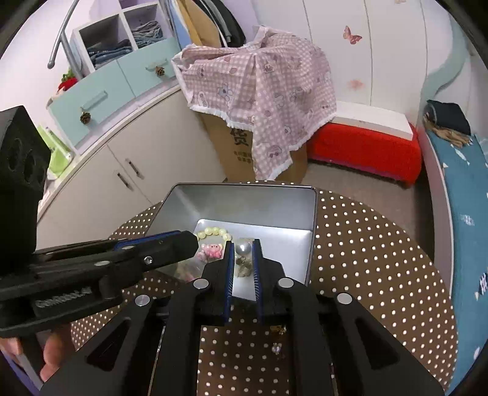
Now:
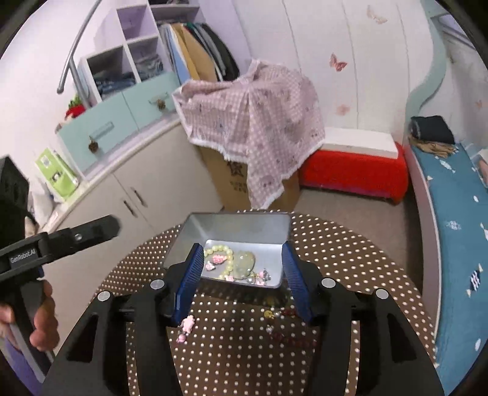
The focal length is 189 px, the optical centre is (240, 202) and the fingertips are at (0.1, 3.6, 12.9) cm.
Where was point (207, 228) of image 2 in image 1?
[198, 204]
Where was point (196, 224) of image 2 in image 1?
[183, 198]
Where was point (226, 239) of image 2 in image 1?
[223, 219]
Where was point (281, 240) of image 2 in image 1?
[297, 224]
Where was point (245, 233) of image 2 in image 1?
[248, 213]
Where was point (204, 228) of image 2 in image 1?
[194, 204]
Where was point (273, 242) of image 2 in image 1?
[286, 226]
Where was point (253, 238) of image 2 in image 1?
[260, 220]
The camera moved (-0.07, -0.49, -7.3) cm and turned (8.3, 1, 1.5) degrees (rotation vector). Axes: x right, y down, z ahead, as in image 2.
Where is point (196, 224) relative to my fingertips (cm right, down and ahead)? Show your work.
Match in image 1: (183, 198)
Lens distortion: small
With the camera's turn undone = (183, 198) rotated by (-8.3, -1, -1.5) degrees = (179, 227)
Shift in x = 179 − 196 = -17 px
Pixels from centre = 179 − 240 = -61 px
Depth = (focal length × move right − pixels from centre × move ahead) ÷ shift = (189 × (-0.07) − (-61) × (-7.3)) ÷ (-17) = (-13.23 − 445.3) ÷ (-17) = -458.53 ÷ (-17) = 27.0 cm
Right of the camera ≈ -6.5 cm
Down from the camera ≈ 3.1 cm
From the fingertips = (right, down, depth) − fingertips = (-6.5, 3.1, 27.0) − (0.1, 3.6, 12.9) = (-6.6, -0.5, 14.1) cm
Would closing now pinch that exact spot? no
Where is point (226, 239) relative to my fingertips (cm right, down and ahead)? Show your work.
Match in image 1: (223, 219)
Lens distortion: small
With the camera's turn undone = (223, 219) rotated by (-8.3, -1, -1.5) degrees = (220, 248)
Shift in y = 248 − 239 = 9 px, too small to triangulate
Depth by eye ≈ 29.2 cm
Right of the camera = (x − centre x) × depth ÷ focal length = (226 − 240) × 29.2 ÷ 189 = -2.2 cm
Down from the camera = (y − centre y) × depth ÷ focal length = (239 − 202) × 29.2 ÷ 189 = 5.7 cm
From the fingertips = (right, down, depth) − fingertips = (-2.2, 5.7, 29.2) − (0.1, 3.6, 12.9) = (-2.3, 2.1, 16.3) cm
Would closing now pinch that exact spot? no
